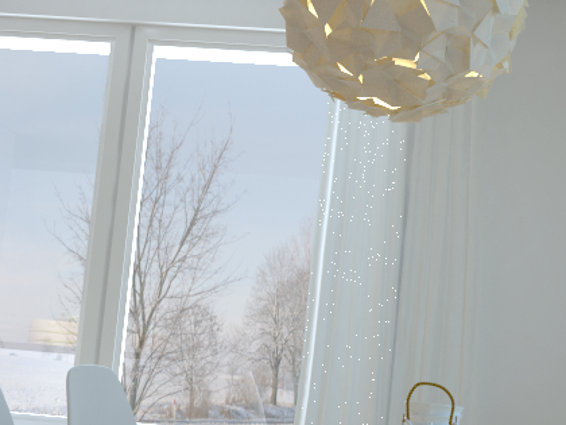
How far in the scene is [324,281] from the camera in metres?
5.20

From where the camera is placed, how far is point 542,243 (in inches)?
204

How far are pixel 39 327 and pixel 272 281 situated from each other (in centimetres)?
109

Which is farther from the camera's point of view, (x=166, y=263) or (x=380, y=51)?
(x=166, y=263)

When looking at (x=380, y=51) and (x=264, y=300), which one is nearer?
(x=380, y=51)

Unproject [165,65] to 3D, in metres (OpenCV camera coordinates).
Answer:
(-0.55, -0.69, 5.59)

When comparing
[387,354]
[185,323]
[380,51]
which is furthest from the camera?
[185,323]

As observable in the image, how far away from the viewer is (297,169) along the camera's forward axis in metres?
5.46

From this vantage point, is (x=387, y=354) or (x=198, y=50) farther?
(x=198, y=50)

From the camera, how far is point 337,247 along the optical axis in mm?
5258

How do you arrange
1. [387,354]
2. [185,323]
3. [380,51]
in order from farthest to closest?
[185,323], [387,354], [380,51]

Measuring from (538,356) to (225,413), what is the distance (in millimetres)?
1399

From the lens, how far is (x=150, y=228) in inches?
216

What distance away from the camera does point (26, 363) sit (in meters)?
5.48

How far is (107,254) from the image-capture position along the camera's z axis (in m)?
5.50

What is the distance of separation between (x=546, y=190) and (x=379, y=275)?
32.9 inches

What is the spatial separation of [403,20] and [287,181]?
2.71 m

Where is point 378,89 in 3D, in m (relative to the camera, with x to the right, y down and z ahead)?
(0.23, -0.30, 2.91)

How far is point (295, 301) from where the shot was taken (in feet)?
17.6

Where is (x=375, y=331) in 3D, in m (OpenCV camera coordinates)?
(0.40, 0.51, 5.10)

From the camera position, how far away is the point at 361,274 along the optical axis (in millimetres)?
5166

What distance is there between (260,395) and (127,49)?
1718mm

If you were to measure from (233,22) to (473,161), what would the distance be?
50.4 inches
